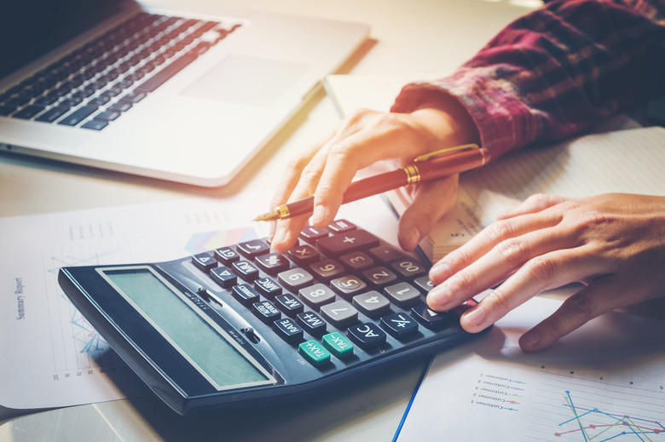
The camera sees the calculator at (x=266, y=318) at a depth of 42.3 centimetres.
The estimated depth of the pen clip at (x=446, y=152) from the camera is 53.1 centimetres.
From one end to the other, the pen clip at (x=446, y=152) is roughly 3.8 centimetres.
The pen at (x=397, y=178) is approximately 1.0 centimetres in width.
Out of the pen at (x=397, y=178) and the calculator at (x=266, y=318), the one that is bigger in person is the calculator.
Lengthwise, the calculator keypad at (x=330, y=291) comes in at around 13.0 centimetres.
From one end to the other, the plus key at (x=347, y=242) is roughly 3.1 centimetres.
